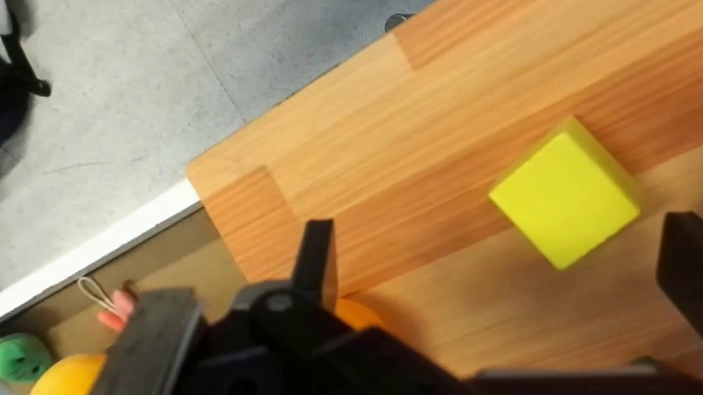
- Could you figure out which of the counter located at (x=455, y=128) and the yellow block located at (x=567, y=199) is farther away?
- the counter
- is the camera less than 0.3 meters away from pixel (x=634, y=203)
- yes
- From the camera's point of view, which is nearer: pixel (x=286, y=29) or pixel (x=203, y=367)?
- pixel (x=203, y=367)
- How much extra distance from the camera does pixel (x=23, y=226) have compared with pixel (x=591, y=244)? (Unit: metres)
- about 1.018 meters
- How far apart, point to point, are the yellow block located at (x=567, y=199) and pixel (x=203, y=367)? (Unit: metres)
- about 0.098 meters
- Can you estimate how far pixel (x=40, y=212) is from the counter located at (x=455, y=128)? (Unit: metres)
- about 1.125 meters
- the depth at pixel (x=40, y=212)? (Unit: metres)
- about 1.141 meters
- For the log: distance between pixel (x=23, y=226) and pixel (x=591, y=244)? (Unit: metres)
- about 1.218 meters
